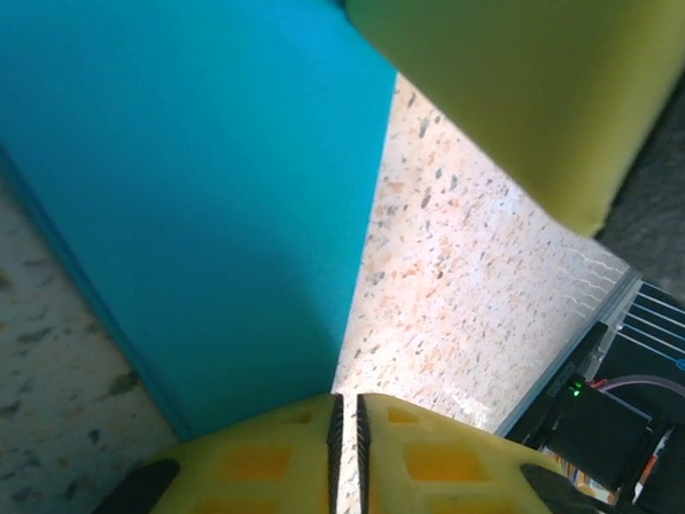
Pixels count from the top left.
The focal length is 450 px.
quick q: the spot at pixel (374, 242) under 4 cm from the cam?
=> no
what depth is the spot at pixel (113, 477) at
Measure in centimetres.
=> roughly 6 cm
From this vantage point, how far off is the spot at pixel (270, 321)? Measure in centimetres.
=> roughly 7 cm
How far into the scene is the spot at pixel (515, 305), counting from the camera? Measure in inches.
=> roughly 7 in
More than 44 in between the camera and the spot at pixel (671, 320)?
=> no
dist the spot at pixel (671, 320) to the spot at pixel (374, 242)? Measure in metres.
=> roughly 0.66 m
